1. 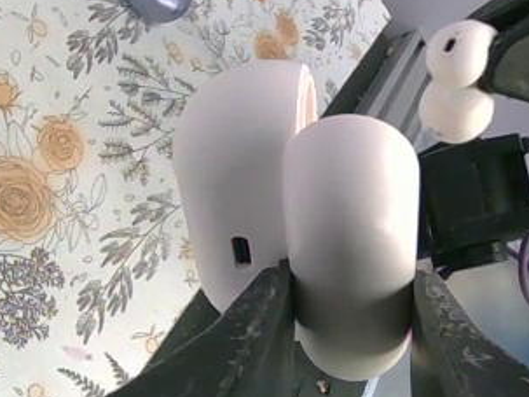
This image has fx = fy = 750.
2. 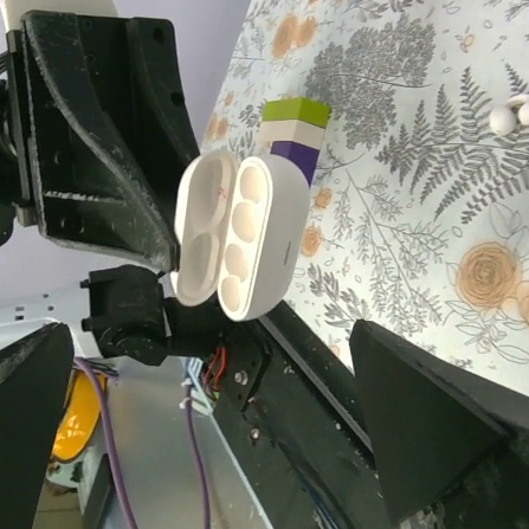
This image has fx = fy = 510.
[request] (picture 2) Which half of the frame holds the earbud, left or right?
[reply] right
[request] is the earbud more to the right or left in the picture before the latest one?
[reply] right
